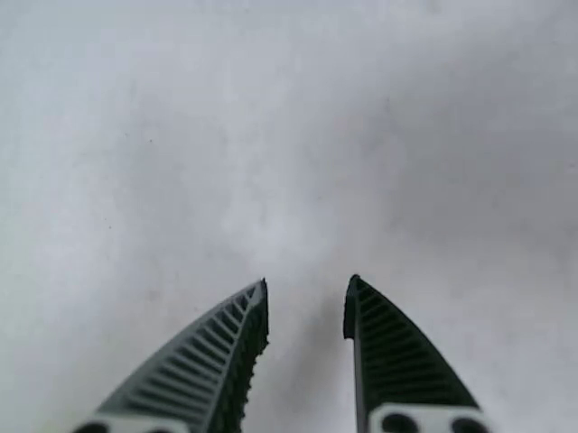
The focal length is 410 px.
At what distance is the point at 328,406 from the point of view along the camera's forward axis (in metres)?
0.133

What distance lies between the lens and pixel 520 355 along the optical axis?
0.121m

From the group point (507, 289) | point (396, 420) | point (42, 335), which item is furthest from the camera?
point (42, 335)

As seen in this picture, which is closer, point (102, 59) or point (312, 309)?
point (312, 309)

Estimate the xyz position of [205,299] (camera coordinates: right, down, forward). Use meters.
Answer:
(-0.031, 0.031, 0.152)

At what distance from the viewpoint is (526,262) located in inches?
4.95

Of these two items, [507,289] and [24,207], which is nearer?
[507,289]

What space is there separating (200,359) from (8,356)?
0.127 m

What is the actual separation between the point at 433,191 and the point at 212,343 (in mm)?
86

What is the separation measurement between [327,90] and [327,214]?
48 millimetres

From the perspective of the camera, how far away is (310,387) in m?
0.136

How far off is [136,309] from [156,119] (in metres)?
0.079

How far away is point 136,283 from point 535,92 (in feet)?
0.520

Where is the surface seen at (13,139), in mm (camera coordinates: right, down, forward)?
(-129, -36, 192)

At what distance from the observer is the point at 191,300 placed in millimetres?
153

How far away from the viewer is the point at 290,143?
15.5 centimetres

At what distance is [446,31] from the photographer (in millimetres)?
147

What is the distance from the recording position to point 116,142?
17.6cm

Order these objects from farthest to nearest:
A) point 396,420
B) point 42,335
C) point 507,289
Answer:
point 42,335
point 507,289
point 396,420

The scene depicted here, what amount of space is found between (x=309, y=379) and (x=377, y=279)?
0.040 m

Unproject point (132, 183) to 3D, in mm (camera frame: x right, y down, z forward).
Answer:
(-65, -13, 170)

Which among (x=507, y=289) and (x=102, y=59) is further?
(x=102, y=59)

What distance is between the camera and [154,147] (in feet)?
0.559
